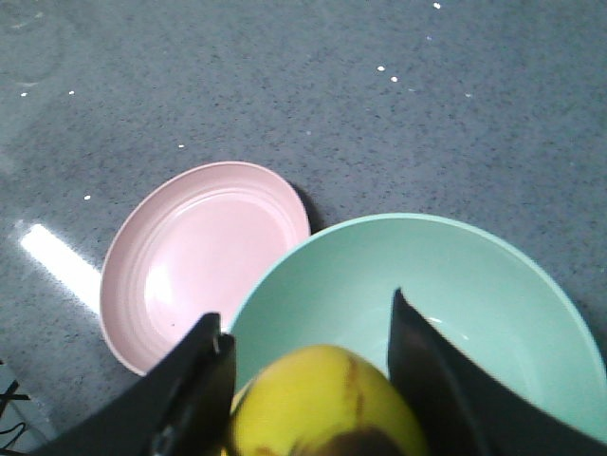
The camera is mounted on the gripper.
In camera coordinates, point (450, 104) has a depth of 42 centimeters.
In camera coordinates, point (159, 142) has a depth of 52 centimeters.
In camera coordinates, point (417, 240) has a depth of 28 centimeters.
